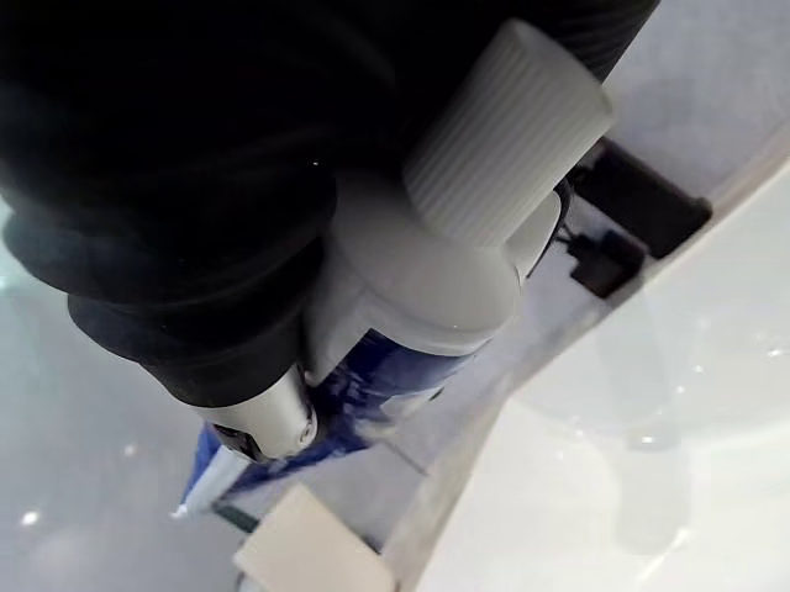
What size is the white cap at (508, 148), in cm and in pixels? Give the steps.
Physical size ≈ 2.2 cm
Edge pixels: (453, 98), (552, 188)
Apparent size = √((552 − 453)² + (188 − 98)²) = 134 px
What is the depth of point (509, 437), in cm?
40.1
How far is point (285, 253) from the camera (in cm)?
6.3
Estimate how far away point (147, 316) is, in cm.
6.7
